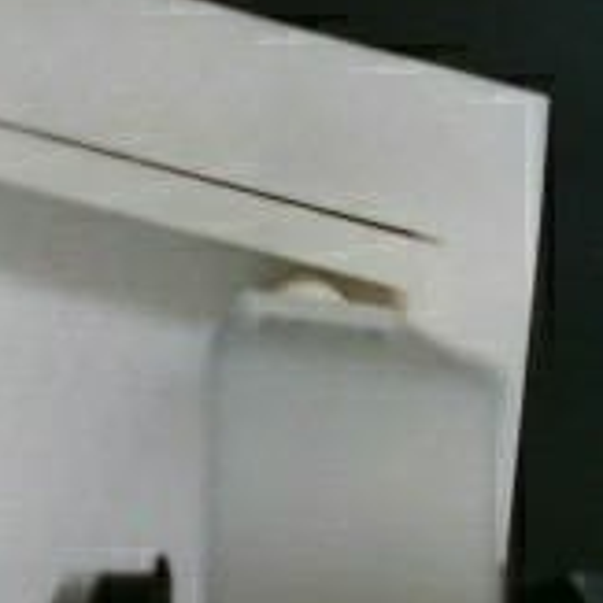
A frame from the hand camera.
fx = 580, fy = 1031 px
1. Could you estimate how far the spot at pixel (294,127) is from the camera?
0.122 m.
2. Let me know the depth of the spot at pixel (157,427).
0.151 m.
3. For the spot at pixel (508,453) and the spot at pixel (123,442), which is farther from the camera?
The spot at pixel (123,442).
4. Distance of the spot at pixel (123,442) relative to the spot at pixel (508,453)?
0.094 m.
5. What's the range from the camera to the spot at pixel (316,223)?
0.123 m.
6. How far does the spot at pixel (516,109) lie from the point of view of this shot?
0.124 m.
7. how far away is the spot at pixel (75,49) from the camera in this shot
0.120 m.
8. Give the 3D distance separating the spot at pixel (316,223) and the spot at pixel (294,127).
0.012 m.
